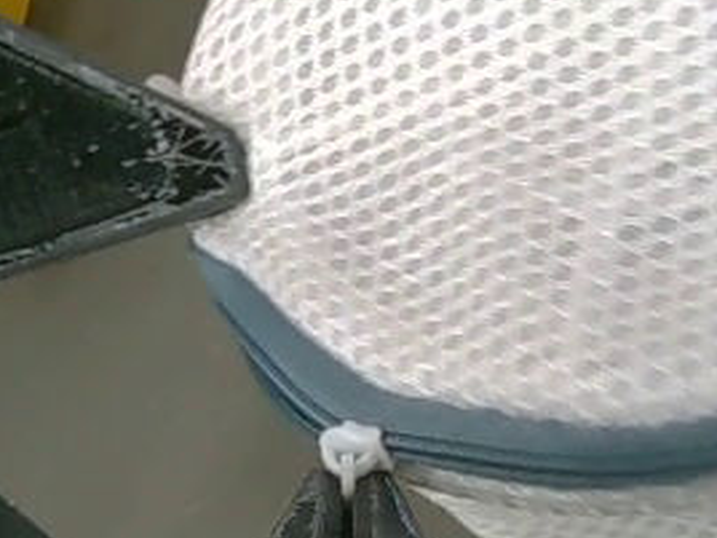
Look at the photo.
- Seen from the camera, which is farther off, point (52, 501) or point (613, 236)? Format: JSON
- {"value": "point (52, 501)"}
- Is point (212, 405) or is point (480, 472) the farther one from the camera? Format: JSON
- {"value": "point (212, 405)"}
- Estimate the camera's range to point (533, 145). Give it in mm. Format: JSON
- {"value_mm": 140}
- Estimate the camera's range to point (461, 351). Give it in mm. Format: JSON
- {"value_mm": 141}
